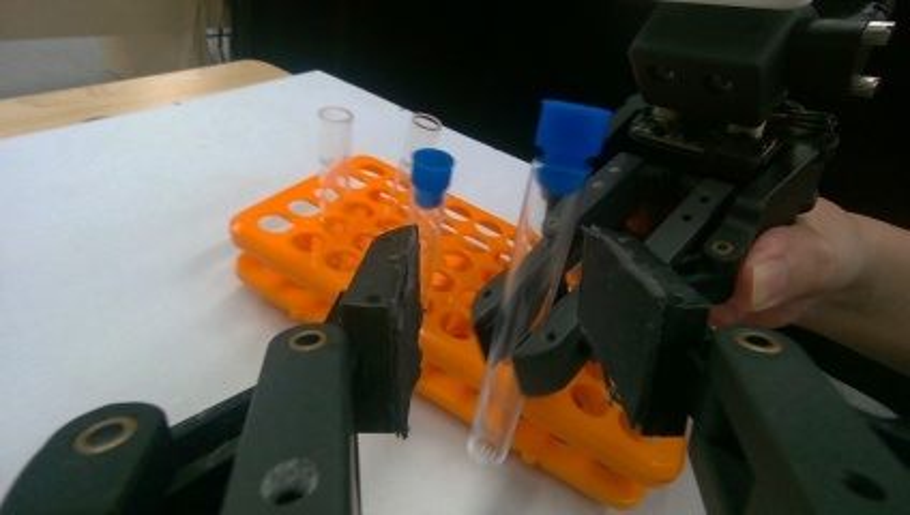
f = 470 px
Which lies at a shorter distance from the camera: the blue cap located at (430, 166) or the blue-capped tube located at (574, 123)?

blue-capped tube

What does the blue cap located at (430, 166) measure across in millimeters? A rough figure will do.

14

So how long's the blue cap located at (430, 166) in millimeters? A rough figure will do.

22

